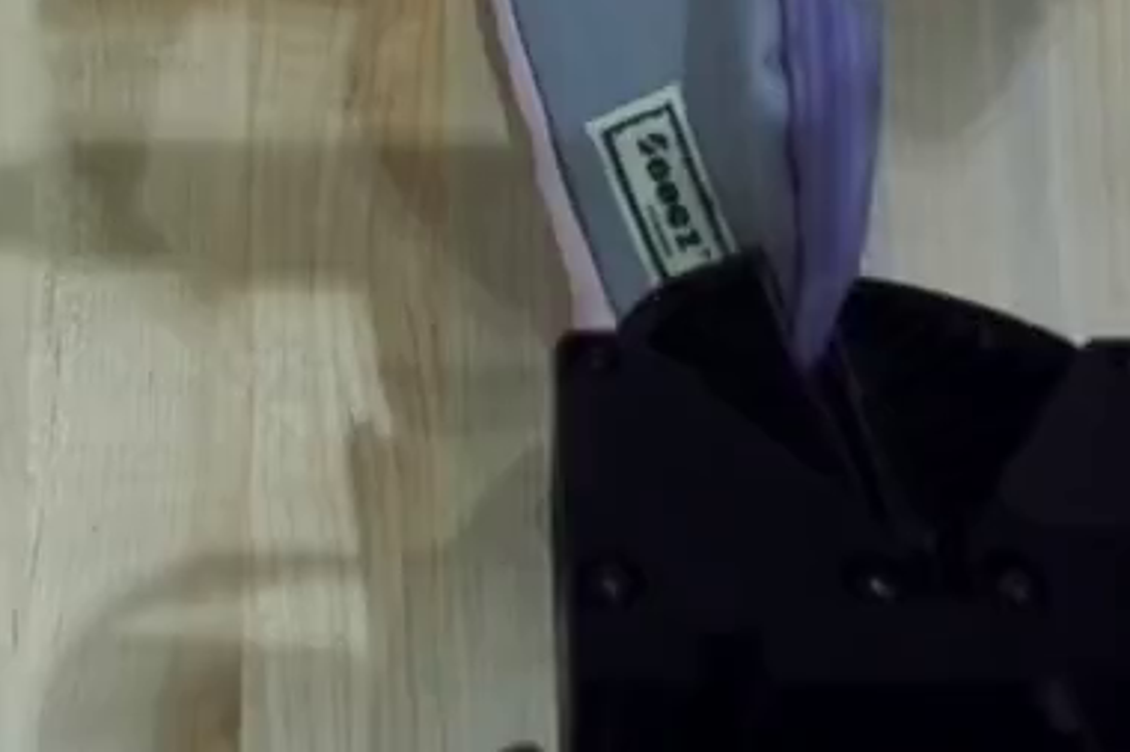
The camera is 25.8 cm above the tabletop.
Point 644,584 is 16.8 cm above the tabletop.
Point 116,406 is 0.0 cm above the tabletop.
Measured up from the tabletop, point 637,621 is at 17.0 cm.
